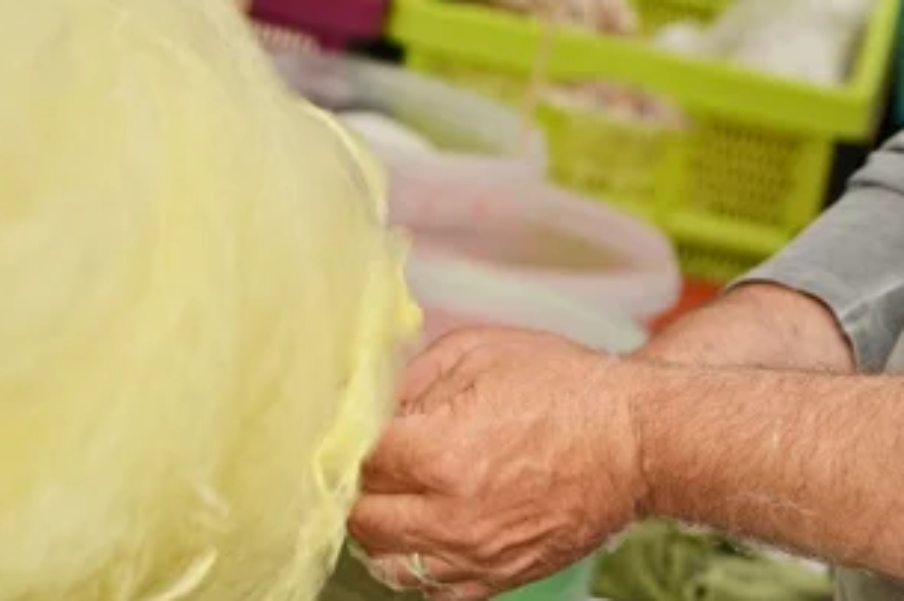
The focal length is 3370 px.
I need to know which is nearer the camera, the yellow cotton candy or the gray sleeve at pixel 899,217.
=> the yellow cotton candy
Depth of the green basket at pixel 721,102 from the viewer?
=> approximately 2.4 m
